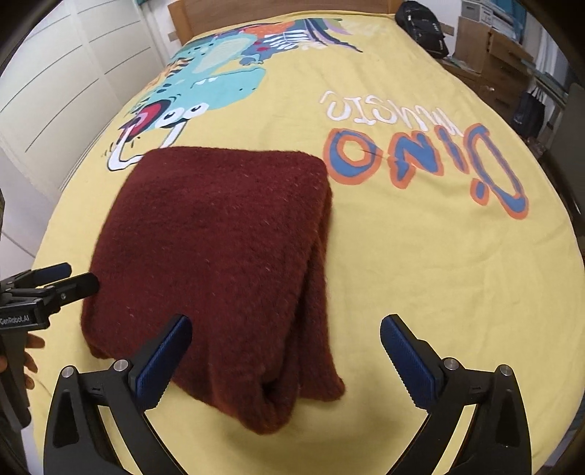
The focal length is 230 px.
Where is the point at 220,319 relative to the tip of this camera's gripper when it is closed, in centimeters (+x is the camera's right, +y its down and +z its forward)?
(-4.2, 0.5, -0.3)

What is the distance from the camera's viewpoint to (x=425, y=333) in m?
0.17

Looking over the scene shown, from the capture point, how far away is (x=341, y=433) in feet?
0.46

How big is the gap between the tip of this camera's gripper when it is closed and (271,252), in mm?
37

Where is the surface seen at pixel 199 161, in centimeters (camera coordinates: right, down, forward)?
(-8.9, -8.8, 19.9)

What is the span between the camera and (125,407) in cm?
4.0

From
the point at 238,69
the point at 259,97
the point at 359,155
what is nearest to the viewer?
the point at 359,155

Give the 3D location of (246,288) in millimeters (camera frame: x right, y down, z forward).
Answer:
(-24, 23, 130)

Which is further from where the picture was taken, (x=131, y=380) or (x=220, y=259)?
(x=220, y=259)

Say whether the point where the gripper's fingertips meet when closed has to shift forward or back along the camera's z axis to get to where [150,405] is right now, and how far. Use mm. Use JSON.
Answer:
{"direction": "back", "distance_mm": 74}

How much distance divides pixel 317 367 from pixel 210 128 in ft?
1.32

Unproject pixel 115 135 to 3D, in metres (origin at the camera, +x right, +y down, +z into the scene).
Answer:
(-0.552, -0.366, 0.491)

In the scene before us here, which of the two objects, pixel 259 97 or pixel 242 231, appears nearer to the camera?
pixel 242 231

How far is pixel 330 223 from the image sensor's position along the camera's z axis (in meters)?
0.23

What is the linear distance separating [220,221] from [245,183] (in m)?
0.04

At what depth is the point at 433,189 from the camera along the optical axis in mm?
226

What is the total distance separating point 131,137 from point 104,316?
0.52m

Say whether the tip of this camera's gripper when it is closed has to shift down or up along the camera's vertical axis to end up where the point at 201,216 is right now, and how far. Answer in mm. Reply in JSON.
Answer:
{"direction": "up", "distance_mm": 61}

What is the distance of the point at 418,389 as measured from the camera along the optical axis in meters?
0.06

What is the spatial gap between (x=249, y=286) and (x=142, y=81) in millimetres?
1802

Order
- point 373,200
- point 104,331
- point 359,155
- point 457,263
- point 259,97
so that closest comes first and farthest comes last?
point 104,331 → point 457,263 → point 373,200 → point 359,155 → point 259,97

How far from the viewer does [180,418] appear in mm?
162

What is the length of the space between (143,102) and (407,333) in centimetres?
96.0

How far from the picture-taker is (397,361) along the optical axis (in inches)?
3.29

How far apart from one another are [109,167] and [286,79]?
0.47 metres

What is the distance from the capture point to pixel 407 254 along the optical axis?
201 mm

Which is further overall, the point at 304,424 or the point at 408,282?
the point at 408,282
